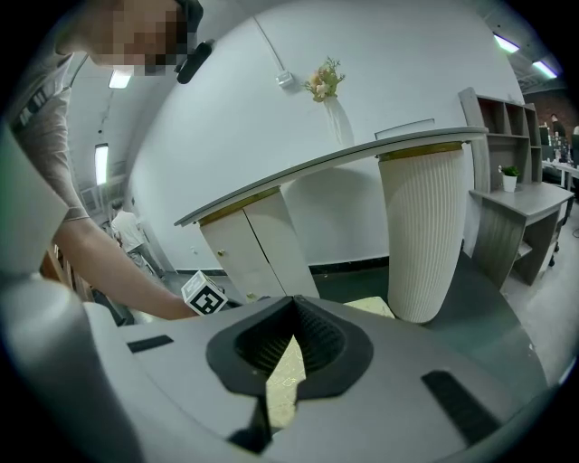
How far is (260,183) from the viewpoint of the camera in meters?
0.307

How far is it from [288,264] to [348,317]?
0.518 meters

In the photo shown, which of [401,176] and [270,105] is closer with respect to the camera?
[401,176]

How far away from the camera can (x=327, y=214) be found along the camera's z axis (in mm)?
845

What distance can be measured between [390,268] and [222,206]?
694 mm

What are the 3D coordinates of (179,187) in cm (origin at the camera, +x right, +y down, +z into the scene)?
(-118.5, -44.9, 115.9)

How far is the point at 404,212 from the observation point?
0.340 metres

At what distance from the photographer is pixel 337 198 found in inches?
30.85

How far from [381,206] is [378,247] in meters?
0.282

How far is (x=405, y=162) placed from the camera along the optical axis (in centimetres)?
27.0

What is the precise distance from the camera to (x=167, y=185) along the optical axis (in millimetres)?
1219

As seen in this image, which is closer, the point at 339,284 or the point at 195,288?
the point at 195,288

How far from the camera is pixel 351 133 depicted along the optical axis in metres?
0.382

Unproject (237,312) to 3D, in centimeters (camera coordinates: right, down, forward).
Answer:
(-3.5, 5.1, 7.5)

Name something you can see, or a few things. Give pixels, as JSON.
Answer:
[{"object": "seat", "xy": [283, 381]}]

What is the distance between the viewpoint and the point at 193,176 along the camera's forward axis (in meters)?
1.043

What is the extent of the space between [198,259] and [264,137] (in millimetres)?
1586

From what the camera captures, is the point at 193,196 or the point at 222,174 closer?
the point at 222,174
